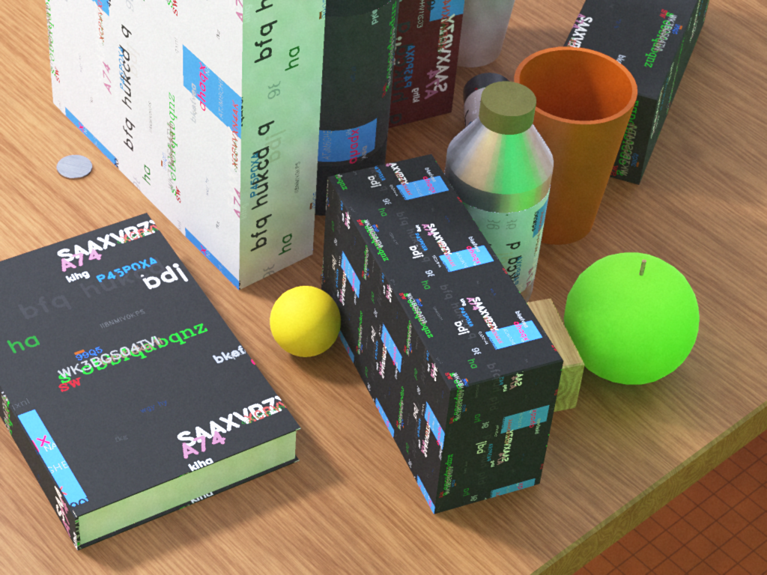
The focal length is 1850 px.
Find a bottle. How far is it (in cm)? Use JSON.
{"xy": [505, 177], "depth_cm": 100.9}
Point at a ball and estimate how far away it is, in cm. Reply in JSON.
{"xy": [305, 321], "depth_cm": 102.0}
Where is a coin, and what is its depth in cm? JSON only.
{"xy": [74, 167], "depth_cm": 114.7}
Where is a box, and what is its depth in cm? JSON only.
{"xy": [438, 332], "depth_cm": 93.1}
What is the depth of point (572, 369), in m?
1.007
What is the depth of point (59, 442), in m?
0.956
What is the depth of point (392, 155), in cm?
117.7
